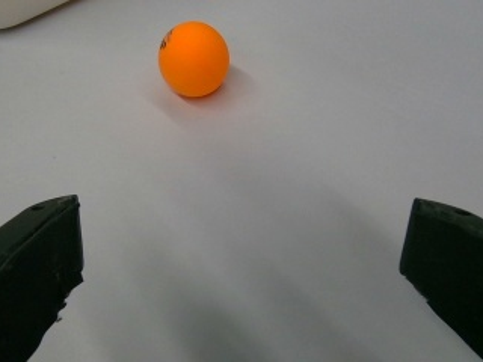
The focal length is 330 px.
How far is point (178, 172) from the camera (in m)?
0.17
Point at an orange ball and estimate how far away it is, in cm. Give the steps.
Position in the image: (193, 49)
Edge pixels: (193, 21), (193, 95)
Size in pixels = 95 - 21 = 74 px
True size: about 3.8 cm
Distance = focal length * true size / size in pixels = 330 * 3.8 / 74 = 16.9 cm
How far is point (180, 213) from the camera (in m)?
0.15
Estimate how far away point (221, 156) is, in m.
0.17
